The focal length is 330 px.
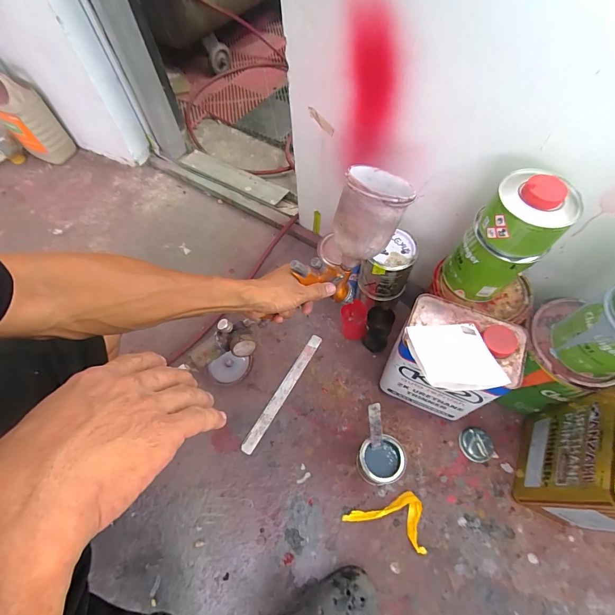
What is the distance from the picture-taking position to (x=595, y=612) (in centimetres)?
52.6

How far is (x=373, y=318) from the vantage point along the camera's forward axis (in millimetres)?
673

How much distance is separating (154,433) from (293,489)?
0.50m

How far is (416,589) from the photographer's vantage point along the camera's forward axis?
54.1cm

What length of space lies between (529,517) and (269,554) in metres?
0.46

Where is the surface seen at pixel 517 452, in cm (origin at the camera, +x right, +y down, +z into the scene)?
(41.1, 28.3, 64.6)

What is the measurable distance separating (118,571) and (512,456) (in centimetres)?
74.3

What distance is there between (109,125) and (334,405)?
1.04 m

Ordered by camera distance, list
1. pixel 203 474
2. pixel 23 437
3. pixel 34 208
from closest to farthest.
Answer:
1. pixel 23 437
2. pixel 203 474
3. pixel 34 208

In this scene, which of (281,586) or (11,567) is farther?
(281,586)

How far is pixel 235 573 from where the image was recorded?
55.8cm

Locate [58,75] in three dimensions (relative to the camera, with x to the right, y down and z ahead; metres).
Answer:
(-0.739, -0.687, 0.981)

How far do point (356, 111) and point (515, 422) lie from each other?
2.216 feet

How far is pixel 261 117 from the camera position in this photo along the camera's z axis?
3.925ft

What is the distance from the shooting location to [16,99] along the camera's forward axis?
0.99 metres

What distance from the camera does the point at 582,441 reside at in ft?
1.58

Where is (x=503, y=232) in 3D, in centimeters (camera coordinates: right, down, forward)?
(25.7, -9.8, 43.4)

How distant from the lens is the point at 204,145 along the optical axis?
1.17 meters

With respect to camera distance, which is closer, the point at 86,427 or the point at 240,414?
the point at 86,427

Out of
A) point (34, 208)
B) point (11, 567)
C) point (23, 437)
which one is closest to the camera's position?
point (11, 567)

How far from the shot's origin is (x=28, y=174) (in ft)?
3.72

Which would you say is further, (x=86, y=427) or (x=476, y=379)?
(x=476, y=379)

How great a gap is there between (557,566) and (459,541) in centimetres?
16.0
